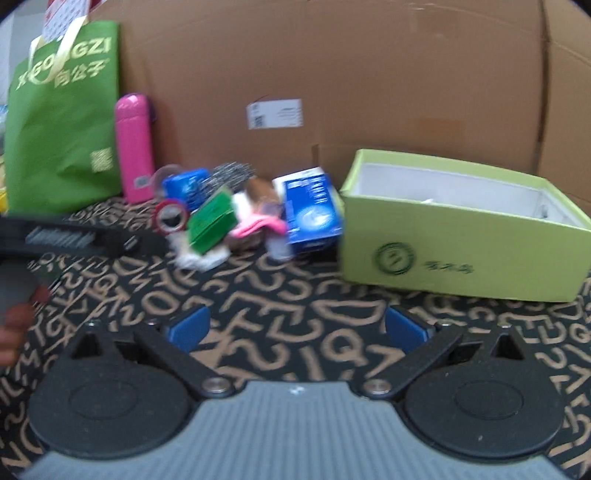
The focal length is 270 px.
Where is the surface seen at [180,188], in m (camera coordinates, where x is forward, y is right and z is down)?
(0.350, -0.158, -0.070)

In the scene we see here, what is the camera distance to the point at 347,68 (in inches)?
11.74

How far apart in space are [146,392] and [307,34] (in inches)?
15.31

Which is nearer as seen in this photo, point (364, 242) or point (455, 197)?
point (364, 242)

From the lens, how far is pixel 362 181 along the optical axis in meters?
0.343

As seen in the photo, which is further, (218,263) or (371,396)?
(218,263)

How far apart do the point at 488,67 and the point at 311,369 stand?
391 mm

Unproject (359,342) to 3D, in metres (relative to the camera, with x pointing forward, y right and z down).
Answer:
(0.186, 0.046, 0.075)

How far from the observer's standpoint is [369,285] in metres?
0.241

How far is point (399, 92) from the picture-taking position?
0.295m

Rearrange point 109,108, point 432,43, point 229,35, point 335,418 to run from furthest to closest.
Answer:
point 109,108 > point 229,35 > point 432,43 > point 335,418

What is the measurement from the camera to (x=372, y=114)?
1.053 feet

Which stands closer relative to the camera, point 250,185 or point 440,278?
point 440,278

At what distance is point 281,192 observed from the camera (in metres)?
0.347

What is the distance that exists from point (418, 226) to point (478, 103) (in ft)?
0.744

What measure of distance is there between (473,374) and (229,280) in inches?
8.96

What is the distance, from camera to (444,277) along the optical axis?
0.212 m

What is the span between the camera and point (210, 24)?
1.006 feet

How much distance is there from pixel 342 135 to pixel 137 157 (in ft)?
1.116

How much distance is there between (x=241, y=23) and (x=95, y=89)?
302 millimetres

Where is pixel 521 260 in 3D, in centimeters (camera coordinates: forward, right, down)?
(17.7, 19.6, 1.8)

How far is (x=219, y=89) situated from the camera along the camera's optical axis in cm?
36.2

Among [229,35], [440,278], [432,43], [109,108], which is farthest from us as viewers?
[109,108]
